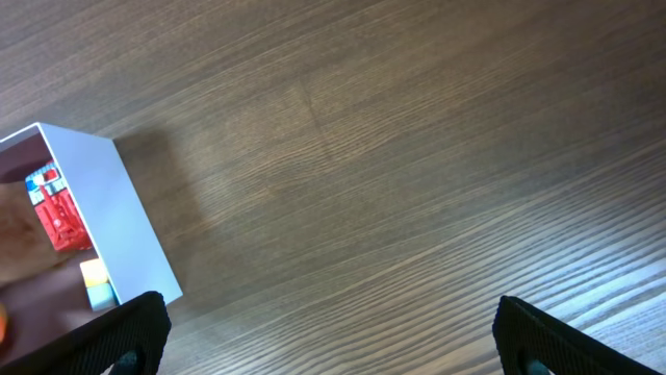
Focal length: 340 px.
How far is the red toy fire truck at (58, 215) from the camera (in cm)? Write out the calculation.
Actual size: about 7.7 cm
Edges: (39, 170), (73, 249)
Size in pixels = sqrt((73 - 39)^2 + (249 - 170)^2) = 86 px
Distance = focal length * actual size / size in pixels = 340 * 7.7 / 86 = 30.4 cm
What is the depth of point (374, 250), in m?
0.356
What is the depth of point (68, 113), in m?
0.378
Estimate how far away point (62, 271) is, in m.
0.371
